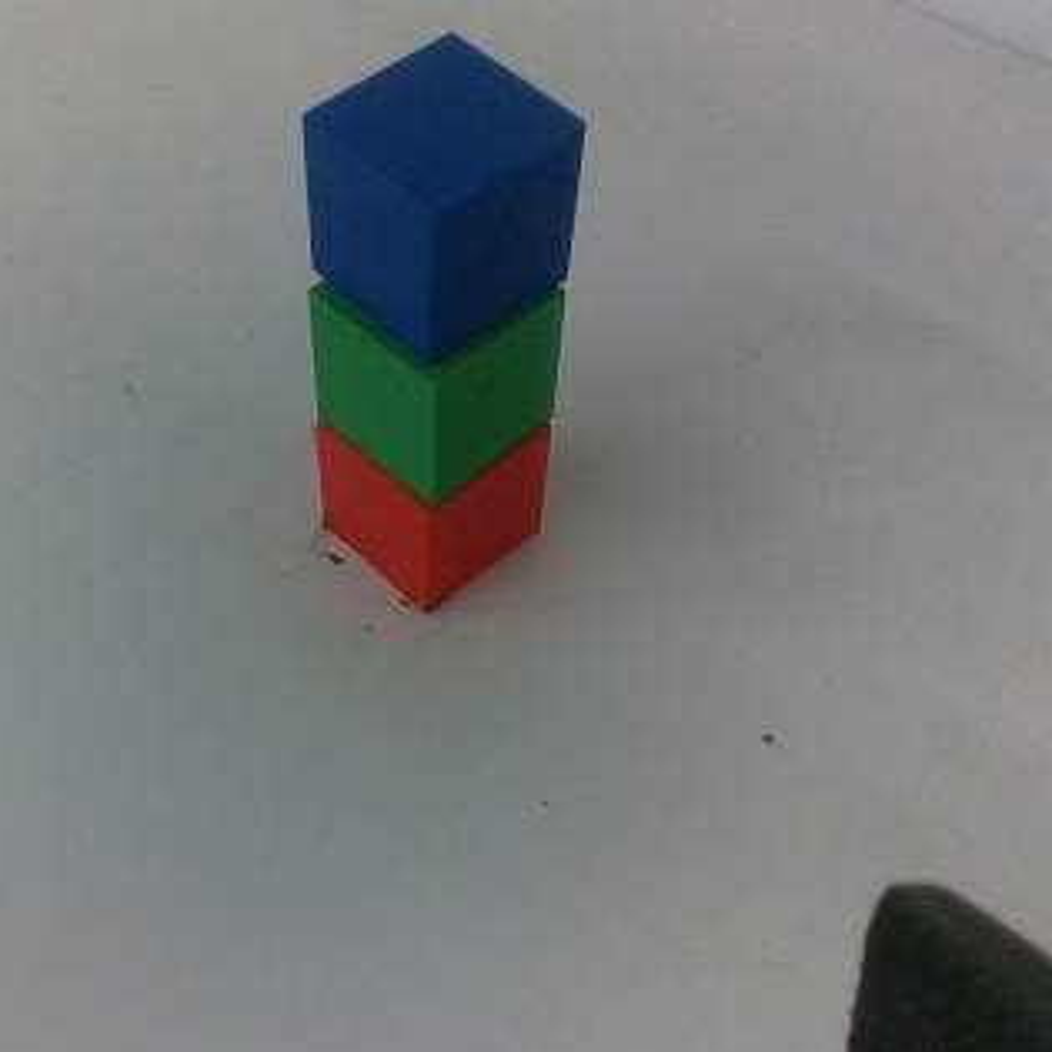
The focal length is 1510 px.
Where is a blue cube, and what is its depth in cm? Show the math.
Location: (445, 148)
Edges: (317, 271), (569, 114)
Size in the image = √((569 − 317)² + (271 − 114)²) = 297 px
True size ≈ 7.5 cm
Depth = focal length × true size / size in the image = 1510 × 7.5 / 297 = 38.1 cm
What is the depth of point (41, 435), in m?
0.514
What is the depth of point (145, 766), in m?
0.441
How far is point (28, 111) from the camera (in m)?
0.607
